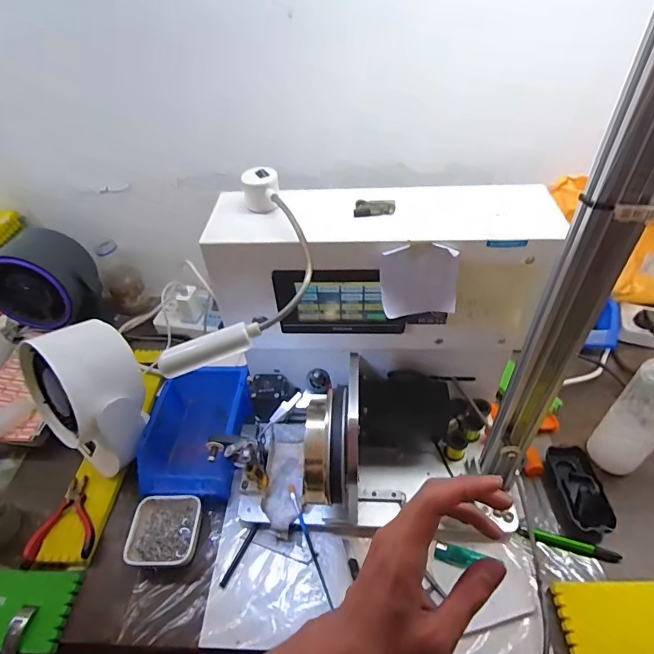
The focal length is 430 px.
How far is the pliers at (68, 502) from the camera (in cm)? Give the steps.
Edge pixels: (88, 477), (21, 568)
Real size parallel to the image plane ~ 15.2 cm
Apparent size = sqrt((88 - 21)**2 + (568 - 477)**2) = 113 px
Distance = focal length * real size / apparent size = 430 * 15.2 / 113 = 57.8 cm
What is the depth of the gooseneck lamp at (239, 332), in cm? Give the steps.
Edge pixels: (269, 167), (172, 378)
Real size parallel to the image plane ~ 21.1 cm
Apparent size = sqrt((269 - 172)**2 + (378 - 167)**2) = 232 px
Distance = focal length * real size / apparent size = 430 * 21.1 / 232 = 39.1 cm
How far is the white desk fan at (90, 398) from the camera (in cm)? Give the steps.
Edge pixels: (49, 332), (116, 474)
Real size parallel to the image plane ~ 22.6 cm
Apparent size = sqrt((116 - 49)**2 + (474 - 332)**2) = 157 px
Distance = focal length * real size / apparent size = 430 * 22.6 / 157 = 61.9 cm
